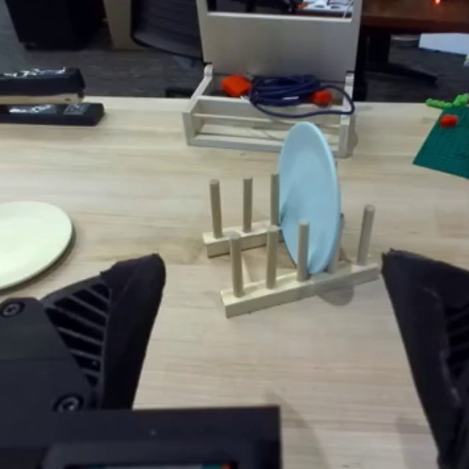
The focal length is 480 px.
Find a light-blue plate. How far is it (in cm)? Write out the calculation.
Pixel: (308, 193)
Edges: (310, 123), (310, 273)
Size in the image = 273 - 123 = 150 px
Actual size ~ 11.0 cm
Depth = focal length * actual size / size in the image = 480 * 11.0 / 150 = 35.2 cm
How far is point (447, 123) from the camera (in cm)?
57.9
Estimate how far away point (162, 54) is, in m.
3.056
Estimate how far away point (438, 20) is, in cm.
124.5
